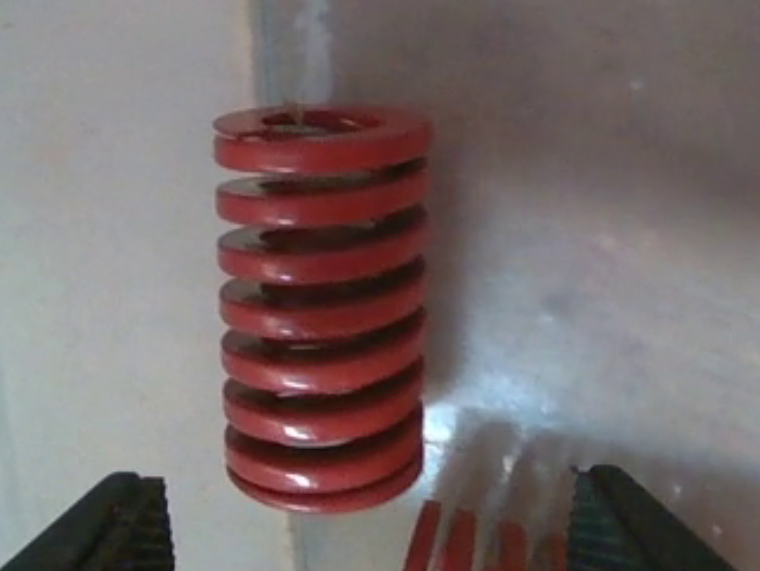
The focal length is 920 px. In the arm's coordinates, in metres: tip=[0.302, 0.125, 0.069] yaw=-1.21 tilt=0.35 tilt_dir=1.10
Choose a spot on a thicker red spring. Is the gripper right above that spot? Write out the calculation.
Thicker red spring: at (319, 300)
Where the gripper would land: (434, 381)
Error right in the image ≈ -0.014 m
Error up in the image ≈ 0.014 m
Image right, in the arm's axes = (cos(yaw), sin(yaw)) = (cos(-1.21), sin(-1.21)) = (0.353, -0.936)
Image up, in the arm's axes = (-sin(yaw), cos(yaw)) = (0.936, 0.353)
Move = error right * image right + error up * image up = -0.014 * (0.353, -0.936) + 0.014 * (0.936, 0.353) = (0.008, 0.018) m
Goal = tip + move = (0.302, 0.125) + (0.008, 0.018) = (0.310, 0.143) m
Distance to move = sqrt(0.008^2 + 0.018^2) = 0.01970 m
Lined up (within 0.02 m)? 0.01970 < 0.02, so yes
